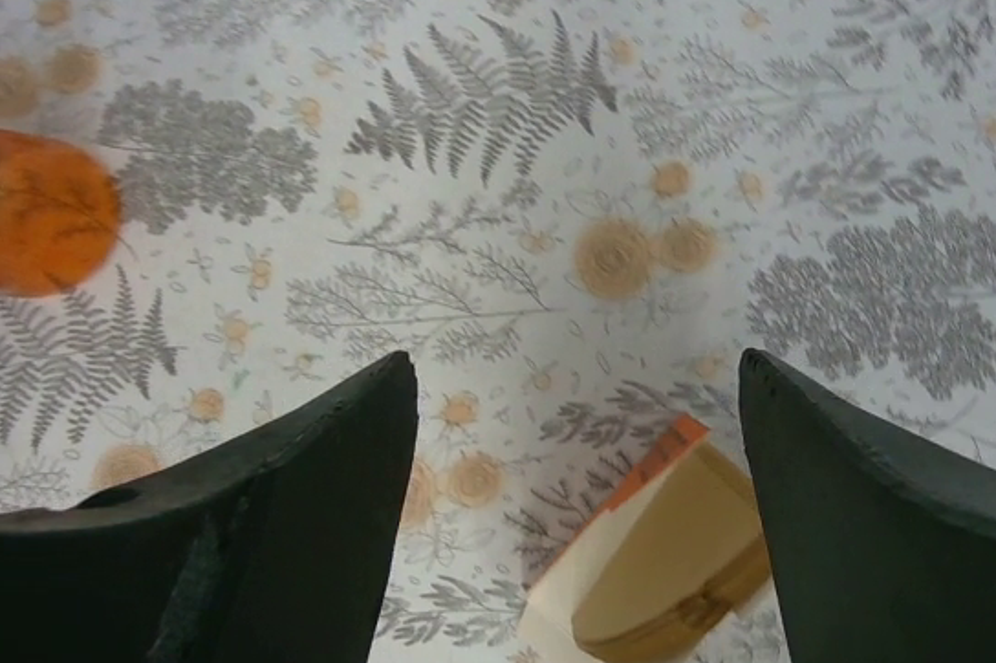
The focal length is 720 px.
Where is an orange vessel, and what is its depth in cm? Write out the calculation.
Position in the image: (55, 213)
Opposite edges: (54, 140), (54, 292)
Size in the image = 292 − 140 = 152 px
Physical size ≈ 8.8 cm
Depth = focal length × physical size ÷ size in the image = 720 × 8.8 ÷ 152 = 41.7 cm
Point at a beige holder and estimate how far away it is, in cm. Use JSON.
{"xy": [671, 557], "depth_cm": 31.6}
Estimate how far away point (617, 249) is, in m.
0.40
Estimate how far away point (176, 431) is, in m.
0.39
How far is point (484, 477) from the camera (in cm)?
38.8
